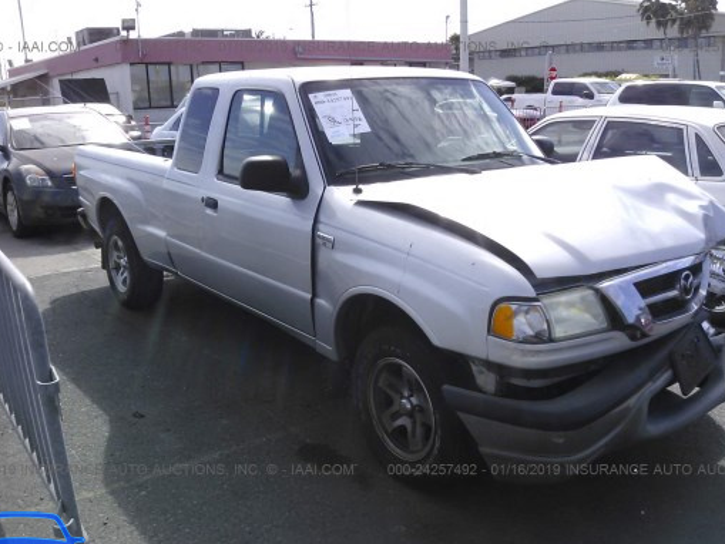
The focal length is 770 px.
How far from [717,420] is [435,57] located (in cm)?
3999

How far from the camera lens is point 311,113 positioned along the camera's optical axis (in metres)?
4.35

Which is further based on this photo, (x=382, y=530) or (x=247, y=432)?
(x=247, y=432)

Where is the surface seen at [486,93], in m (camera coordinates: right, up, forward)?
(0.81, 1.16, 5.04)

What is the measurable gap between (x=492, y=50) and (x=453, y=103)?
2758 inches

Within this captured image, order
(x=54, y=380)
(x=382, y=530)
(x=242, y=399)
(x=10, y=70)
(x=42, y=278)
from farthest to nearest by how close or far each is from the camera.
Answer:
(x=10, y=70) → (x=42, y=278) → (x=242, y=399) → (x=382, y=530) → (x=54, y=380)

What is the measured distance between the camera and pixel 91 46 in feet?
123

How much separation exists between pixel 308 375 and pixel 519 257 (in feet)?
8.06

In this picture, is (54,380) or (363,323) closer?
(54,380)

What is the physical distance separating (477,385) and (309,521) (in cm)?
102

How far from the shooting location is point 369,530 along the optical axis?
11.2ft

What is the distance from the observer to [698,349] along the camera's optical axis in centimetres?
350

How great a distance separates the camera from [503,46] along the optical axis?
7145 cm

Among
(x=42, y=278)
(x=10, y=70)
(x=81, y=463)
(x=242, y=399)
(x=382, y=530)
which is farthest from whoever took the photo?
(x=10, y=70)

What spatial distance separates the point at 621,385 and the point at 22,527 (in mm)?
2752

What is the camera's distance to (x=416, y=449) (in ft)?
11.8

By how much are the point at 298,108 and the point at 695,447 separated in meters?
2.86

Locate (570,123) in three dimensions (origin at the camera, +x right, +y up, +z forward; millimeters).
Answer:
(2009, 1436, 7456)

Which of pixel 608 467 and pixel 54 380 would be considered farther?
pixel 608 467

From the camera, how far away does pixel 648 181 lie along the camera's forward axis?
3.90m

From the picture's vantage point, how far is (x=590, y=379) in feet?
10.6

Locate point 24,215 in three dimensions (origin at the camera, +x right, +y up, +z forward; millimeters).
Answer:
(-4386, 728, 10139)

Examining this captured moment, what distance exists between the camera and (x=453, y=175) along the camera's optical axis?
13.5 ft
